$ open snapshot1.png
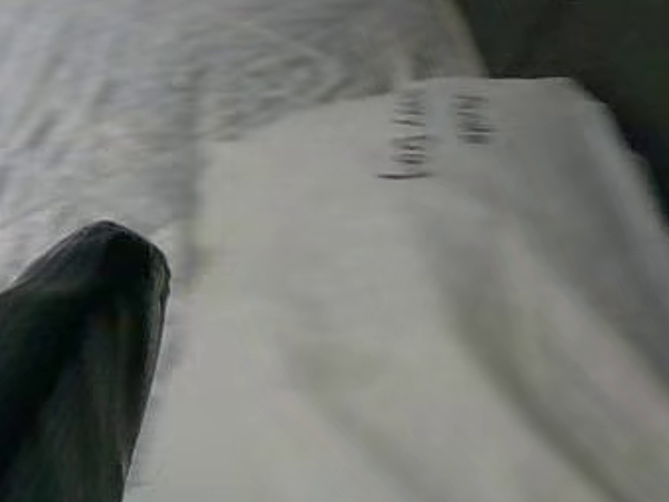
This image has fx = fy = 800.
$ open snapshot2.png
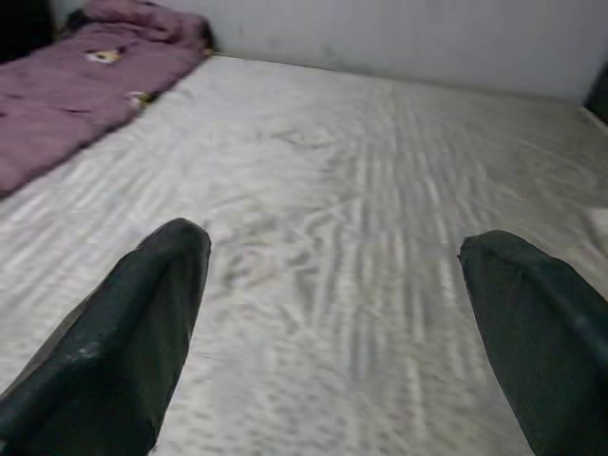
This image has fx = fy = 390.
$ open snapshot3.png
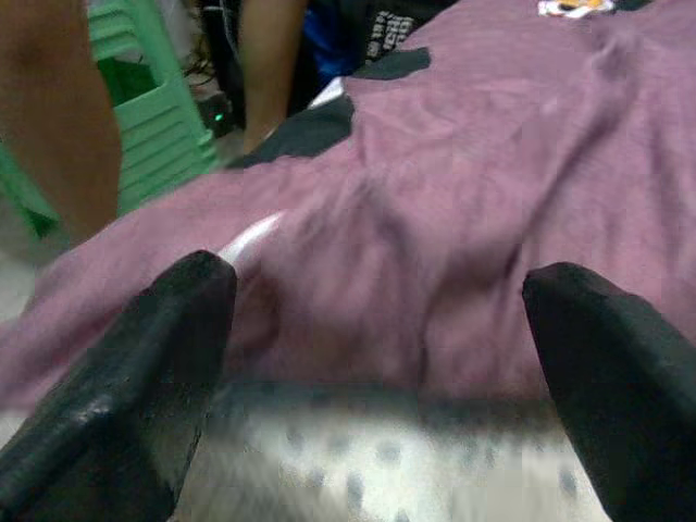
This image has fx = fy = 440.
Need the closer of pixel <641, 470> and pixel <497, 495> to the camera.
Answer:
pixel <641, 470>
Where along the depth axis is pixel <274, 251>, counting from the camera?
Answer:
about 4.4 inches
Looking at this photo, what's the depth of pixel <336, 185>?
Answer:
about 4.6 inches
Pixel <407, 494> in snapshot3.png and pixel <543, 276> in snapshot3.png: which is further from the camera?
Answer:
pixel <407, 494> in snapshot3.png
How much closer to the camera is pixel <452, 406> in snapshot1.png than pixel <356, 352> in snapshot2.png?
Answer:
5.3 inches
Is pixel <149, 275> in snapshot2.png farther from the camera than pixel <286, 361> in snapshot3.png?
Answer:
no
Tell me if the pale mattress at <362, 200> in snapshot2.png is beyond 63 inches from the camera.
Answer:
no
